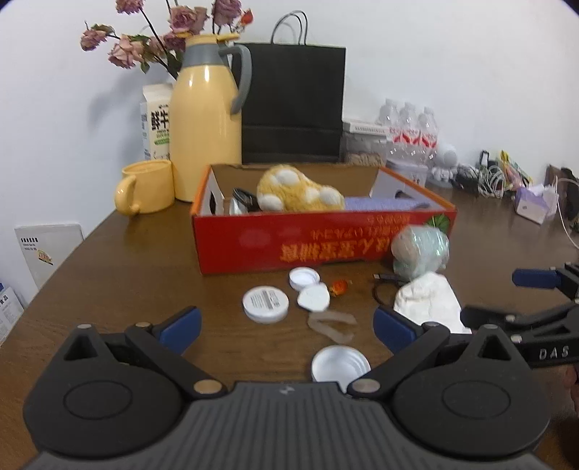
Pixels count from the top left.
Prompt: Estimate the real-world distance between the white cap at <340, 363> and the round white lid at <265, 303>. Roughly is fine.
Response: approx 9 cm

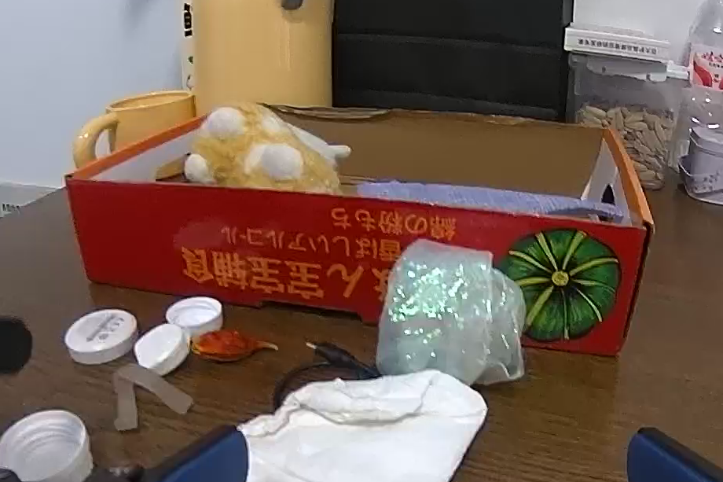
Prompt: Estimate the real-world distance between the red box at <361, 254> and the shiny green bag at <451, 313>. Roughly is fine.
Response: approx 7 cm

